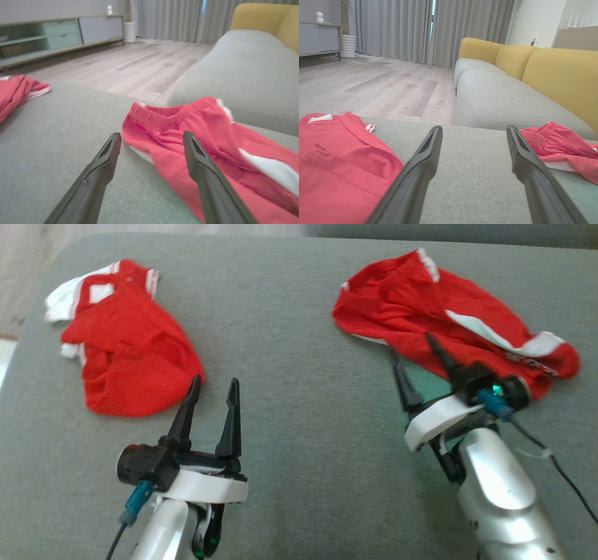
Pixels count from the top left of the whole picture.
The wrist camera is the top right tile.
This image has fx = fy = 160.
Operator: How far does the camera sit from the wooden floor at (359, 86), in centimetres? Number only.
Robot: 168.9
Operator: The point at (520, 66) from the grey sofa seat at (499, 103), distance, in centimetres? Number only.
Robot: 112.9
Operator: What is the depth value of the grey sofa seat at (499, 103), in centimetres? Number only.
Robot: 67.0
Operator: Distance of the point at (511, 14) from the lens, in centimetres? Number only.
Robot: 311.0
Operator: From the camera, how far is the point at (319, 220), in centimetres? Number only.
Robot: 15.3
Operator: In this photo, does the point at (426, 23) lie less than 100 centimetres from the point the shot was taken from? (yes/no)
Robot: No.
